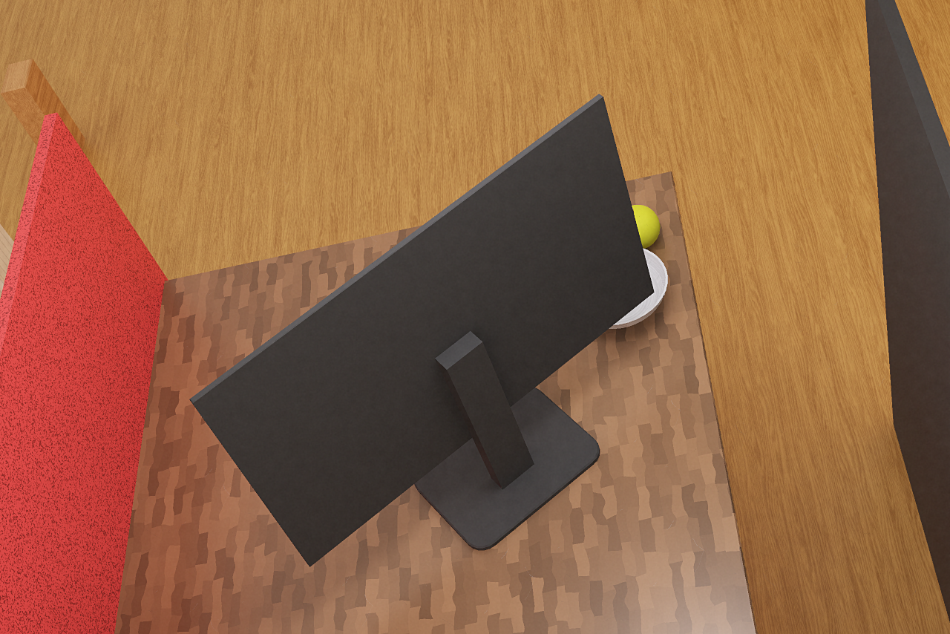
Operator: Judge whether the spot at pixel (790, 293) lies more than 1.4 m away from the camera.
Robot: Yes.
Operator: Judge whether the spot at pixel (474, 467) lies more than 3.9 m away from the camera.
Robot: No.
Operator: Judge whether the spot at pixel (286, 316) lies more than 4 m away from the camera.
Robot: No.
